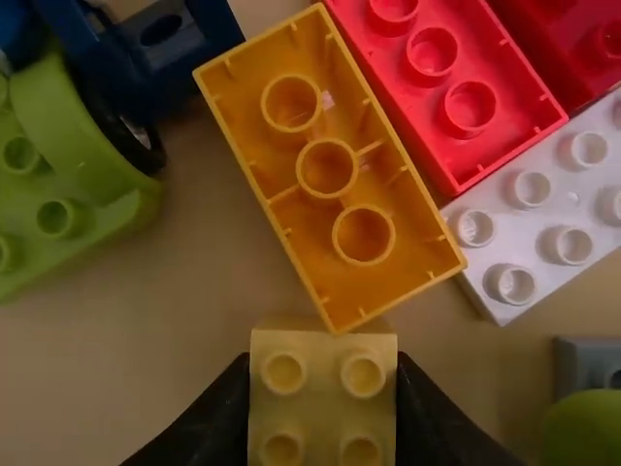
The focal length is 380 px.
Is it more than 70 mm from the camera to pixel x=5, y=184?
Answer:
Yes
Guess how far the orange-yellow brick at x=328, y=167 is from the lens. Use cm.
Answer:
8.7 cm
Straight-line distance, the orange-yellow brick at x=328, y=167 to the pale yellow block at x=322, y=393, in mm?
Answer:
50 mm
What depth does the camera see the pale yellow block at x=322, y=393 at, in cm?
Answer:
8.2 cm
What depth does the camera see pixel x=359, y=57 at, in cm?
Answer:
9.5 cm
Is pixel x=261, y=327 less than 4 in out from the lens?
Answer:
Yes
